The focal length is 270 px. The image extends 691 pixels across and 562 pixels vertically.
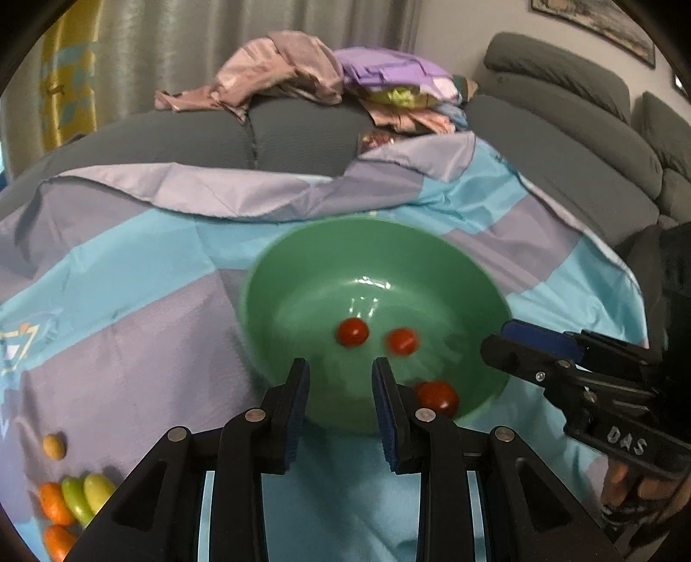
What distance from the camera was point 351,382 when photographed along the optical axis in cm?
21.2

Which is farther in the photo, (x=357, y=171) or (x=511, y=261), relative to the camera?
(x=357, y=171)

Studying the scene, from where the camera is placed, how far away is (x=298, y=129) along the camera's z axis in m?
0.437

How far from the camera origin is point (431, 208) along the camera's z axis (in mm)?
498

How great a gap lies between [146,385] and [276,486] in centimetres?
14.0

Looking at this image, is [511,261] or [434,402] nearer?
[434,402]

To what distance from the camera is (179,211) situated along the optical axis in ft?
1.104

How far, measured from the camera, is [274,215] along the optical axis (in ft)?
1.159

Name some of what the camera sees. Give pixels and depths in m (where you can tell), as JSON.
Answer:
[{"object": "green bowl", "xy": [302, 259], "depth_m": 0.240}, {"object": "small tomatoes", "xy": [352, 331], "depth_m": 0.231}, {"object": "grey sectional sofa", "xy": [561, 143]}]

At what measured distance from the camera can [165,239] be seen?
323mm

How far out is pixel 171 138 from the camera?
1.061 ft

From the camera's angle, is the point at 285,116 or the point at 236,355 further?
the point at 285,116

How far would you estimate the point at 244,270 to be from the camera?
10.39 inches

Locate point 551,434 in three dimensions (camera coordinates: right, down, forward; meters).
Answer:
(0.205, 0.136, 0.177)

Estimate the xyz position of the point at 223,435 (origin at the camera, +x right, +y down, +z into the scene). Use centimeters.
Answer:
(-3.6, 4.2, 6.6)

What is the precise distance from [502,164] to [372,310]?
53.7 centimetres

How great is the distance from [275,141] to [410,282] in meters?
0.372

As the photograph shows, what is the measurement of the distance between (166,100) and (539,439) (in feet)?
2.391
